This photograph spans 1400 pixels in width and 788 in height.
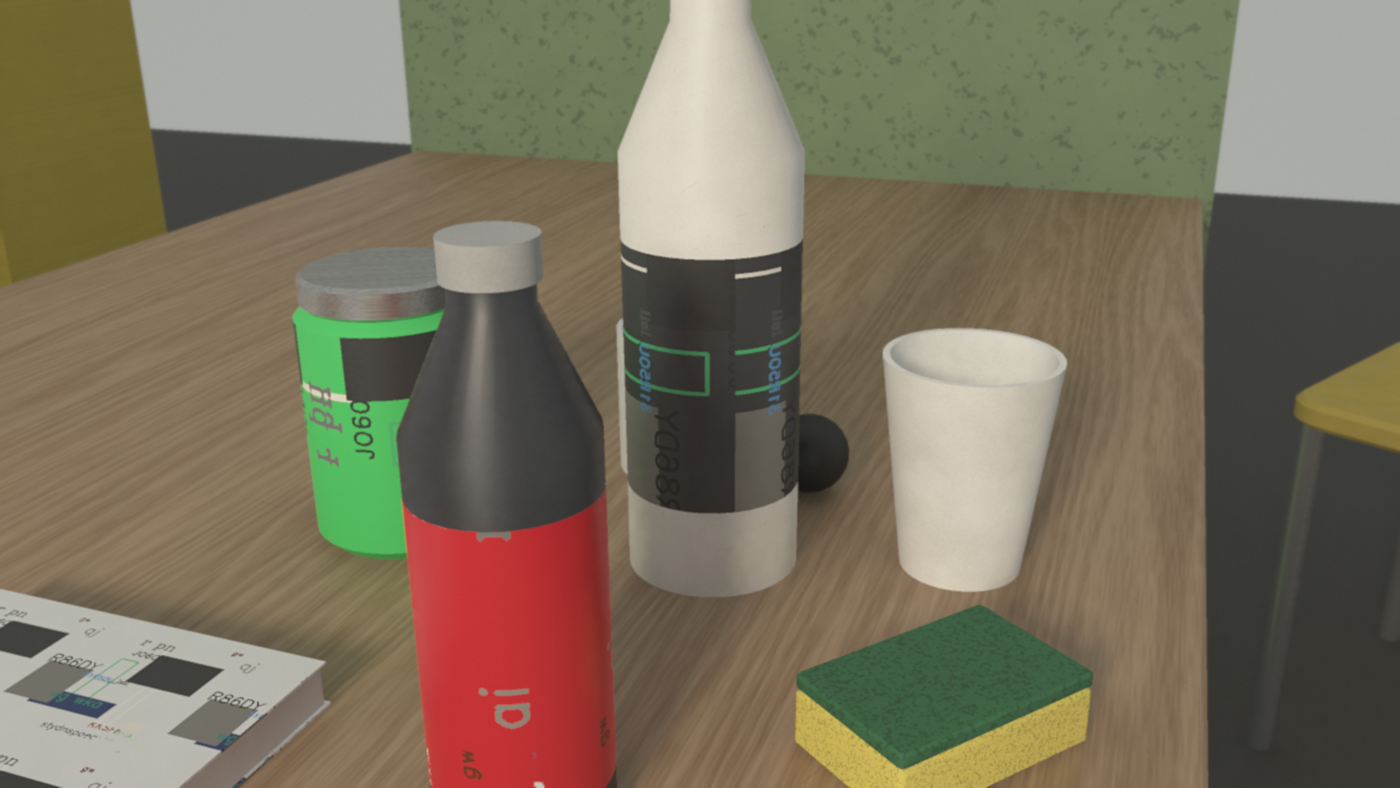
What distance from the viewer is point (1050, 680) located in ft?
1.466

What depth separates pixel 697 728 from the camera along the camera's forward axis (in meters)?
0.472

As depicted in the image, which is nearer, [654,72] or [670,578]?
[654,72]

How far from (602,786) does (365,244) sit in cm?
81.4

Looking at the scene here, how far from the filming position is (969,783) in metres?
0.431

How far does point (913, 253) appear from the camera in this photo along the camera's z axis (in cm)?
109.9

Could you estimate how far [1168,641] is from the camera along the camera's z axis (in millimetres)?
524

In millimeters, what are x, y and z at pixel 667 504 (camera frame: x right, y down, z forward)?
(-14, 47, 550)

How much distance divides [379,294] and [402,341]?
22mm

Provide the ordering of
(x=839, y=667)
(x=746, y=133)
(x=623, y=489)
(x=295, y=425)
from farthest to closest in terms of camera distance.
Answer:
(x=295, y=425)
(x=623, y=489)
(x=746, y=133)
(x=839, y=667)

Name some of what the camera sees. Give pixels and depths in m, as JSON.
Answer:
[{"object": "cup", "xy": [968, 450], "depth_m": 0.531}, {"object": "bottle", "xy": [507, 531], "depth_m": 0.365}]

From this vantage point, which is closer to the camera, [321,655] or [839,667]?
[839,667]

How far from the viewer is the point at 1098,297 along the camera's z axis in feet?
3.196

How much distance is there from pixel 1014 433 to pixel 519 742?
24.6 cm

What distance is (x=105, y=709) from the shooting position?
45.4cm

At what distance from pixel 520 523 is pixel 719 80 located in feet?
0.694

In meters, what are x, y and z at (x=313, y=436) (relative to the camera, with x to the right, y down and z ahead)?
(-0.174, 0.019, 0.583)

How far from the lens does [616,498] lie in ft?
2.144
